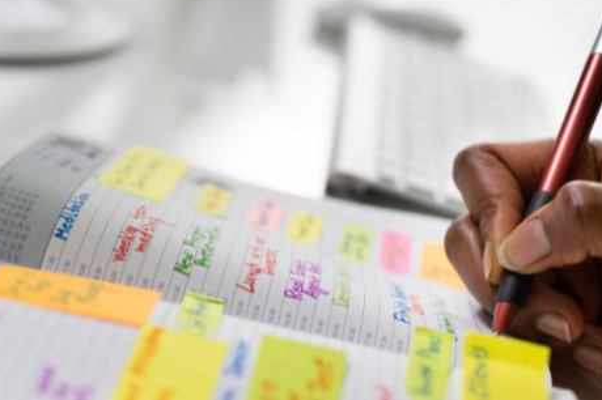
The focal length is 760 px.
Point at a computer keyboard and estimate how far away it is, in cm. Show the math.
Position in the image: (423, 111)
Edge pixels: (344, 106), (551, 127)
Apparent size = sqrt((551 - 344)**2 + (127 - 106)**2) = 208 px
Actual size ~ 14.0 cm
Distance from the camera = focal length * actual size / apparent size = 760 * 14.0 / 208 = 51.2 cm
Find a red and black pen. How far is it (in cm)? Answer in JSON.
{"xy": [571, 140], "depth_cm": 32.0}
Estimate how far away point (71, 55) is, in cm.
49.4
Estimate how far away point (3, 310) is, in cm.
23.7
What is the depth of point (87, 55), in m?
0.504
